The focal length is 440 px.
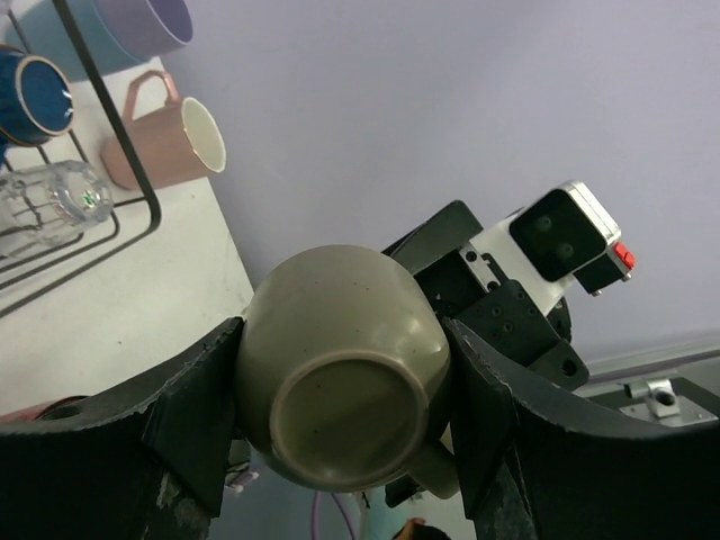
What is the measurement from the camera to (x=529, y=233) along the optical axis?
24.5cm

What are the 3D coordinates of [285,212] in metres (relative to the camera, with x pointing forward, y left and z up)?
(0.766, 0.143, 0.107)

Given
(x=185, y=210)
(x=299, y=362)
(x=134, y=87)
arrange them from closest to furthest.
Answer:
(x=299, y=362)
(x=134, y=87)
(x=185, y=210)

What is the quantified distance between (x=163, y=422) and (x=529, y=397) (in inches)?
2.77

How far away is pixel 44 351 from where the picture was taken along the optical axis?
0.35 metres

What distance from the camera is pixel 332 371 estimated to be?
0.362ft

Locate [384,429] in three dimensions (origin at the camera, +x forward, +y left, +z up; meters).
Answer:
(0.119, -0.005, -0.042)

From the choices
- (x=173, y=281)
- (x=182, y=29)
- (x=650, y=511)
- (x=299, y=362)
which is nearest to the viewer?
(x=650, y=511)

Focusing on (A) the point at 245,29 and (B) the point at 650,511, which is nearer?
(B) the point at 650,511

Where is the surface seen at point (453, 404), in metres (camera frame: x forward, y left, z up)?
(0.128, -0.025, -0.038)

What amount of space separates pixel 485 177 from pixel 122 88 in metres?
0.54

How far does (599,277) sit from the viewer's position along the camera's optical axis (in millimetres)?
233

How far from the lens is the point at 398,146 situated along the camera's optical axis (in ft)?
2.35

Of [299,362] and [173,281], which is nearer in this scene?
[299,362]

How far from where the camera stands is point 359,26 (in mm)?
662

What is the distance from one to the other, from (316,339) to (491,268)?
157 millimetres

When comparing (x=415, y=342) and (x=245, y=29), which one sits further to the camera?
(x=245, y=29)

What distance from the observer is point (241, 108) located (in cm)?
71.3

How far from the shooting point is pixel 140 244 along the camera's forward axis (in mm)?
503

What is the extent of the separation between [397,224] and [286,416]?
2.166ft

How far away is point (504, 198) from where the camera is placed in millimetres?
728

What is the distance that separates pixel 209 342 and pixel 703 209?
0.84 meters

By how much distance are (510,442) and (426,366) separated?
34 mm
